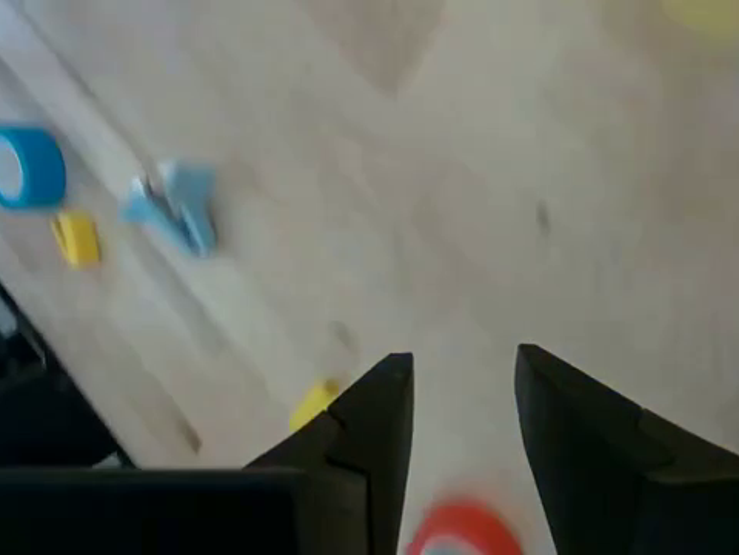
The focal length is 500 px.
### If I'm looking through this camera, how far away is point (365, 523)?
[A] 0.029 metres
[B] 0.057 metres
B

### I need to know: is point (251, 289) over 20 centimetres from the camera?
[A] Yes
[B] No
A

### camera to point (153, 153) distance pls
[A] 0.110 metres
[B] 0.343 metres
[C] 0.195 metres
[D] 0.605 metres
B

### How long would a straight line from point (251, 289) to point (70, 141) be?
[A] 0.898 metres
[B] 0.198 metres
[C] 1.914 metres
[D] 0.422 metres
B

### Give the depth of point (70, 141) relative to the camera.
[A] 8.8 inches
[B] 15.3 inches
B

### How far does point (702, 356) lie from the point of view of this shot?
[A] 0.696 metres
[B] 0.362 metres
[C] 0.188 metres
C

